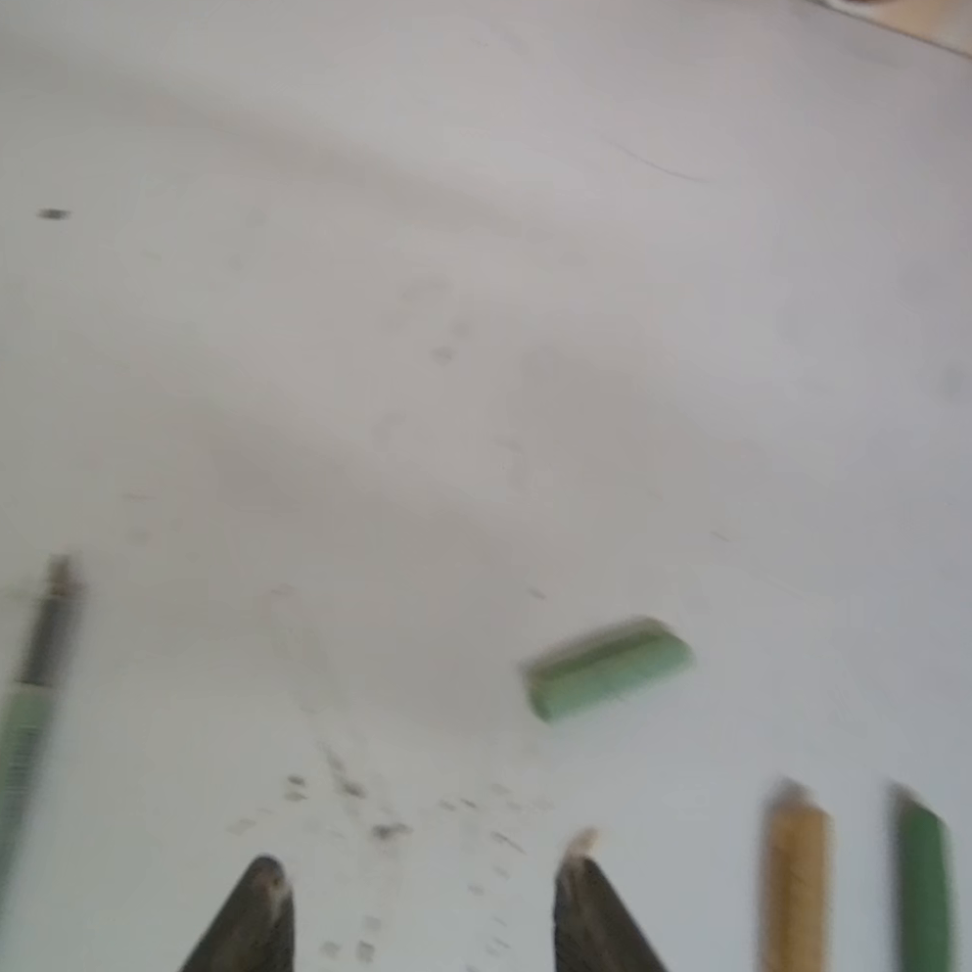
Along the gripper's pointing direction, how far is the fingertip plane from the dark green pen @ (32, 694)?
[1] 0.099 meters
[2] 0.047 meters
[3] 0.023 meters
[1] 0.099 meters

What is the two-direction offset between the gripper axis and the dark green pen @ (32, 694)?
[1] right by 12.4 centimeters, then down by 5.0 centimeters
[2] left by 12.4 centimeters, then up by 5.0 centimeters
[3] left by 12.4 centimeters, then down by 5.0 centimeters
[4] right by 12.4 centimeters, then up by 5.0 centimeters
[3] left by 12.4 centimeters, then down by 5.0 centimeters

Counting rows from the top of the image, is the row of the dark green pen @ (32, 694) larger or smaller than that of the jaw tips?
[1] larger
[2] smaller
[2] smaller

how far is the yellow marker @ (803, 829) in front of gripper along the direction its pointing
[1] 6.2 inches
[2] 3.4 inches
[2] 3.4 inches

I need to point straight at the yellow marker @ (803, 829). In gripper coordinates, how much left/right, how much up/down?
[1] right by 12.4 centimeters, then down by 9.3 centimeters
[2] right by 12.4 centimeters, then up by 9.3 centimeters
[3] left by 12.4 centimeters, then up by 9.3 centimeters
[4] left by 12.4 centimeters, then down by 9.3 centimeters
[1] right by 12.4 centimeters, then down by 9.3 centimeters

